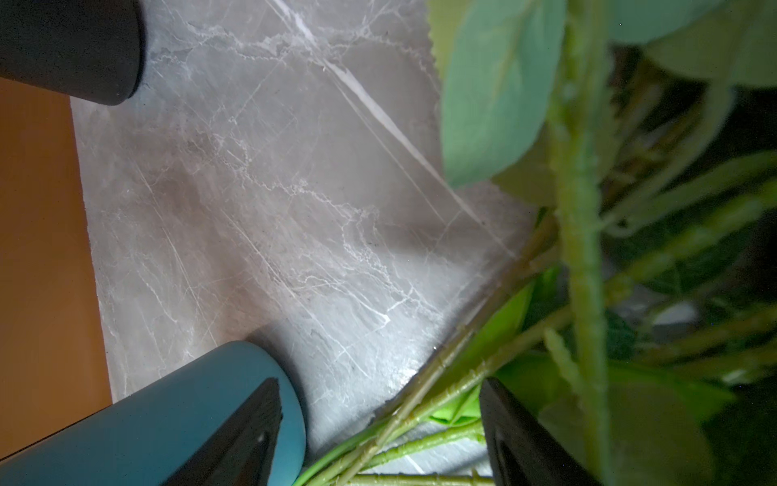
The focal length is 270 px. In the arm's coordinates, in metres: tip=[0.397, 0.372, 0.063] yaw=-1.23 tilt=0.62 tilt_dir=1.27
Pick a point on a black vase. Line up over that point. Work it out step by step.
Black vase: at (71, 44)
Where the gripper would land: (427, 338)
Error right in the picture ≈ -0.257 m
Error up in the picture ≈ 0.169 m
Picture right, in the arm's axes = (cos(yaw), sin(yaw)) = (cos(-1.23), sin(-1.23)) = (0.334, -0.942)
Picture up, in the arm's axes = (-sin(yaw), cos(yaw)) = (0.942, 0.334)
Move = error right * picture right + error up * picture up = -0.257 * (0.334, -0.942) + 0.169 * (0.942, 0.334) = (0.073, 0.299) m
New position = tip + move = (0.397, 0.372) + (0.073, 0.299) = (0.470, 0.671) m
Length of the move = sqrt(0.073^2 + 0.299^2) = 0.308 m
Lined up already (within 0.02 m)? 0.308 >= 0.02, so no
